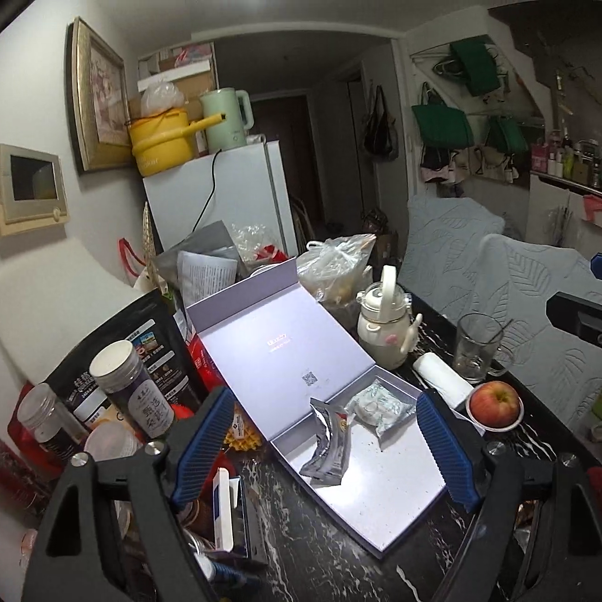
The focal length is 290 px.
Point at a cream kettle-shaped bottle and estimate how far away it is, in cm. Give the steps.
Position in the image: (386, 329)
Edges: (367, 289), (407, 357)
Size in the image = √((407 − 367)² + (357 − 289)²) = 79 px
Actual size ≈ 13.4 cm
Distance from the camera = focal length × actual size ÷ size in the image = 290 × 13.4 ÷ 79 = 49.2 cm
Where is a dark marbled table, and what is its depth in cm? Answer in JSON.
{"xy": [323, 546], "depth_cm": 27.5}
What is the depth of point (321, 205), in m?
3.81
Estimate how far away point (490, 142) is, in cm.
175.0
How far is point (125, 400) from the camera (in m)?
0.22
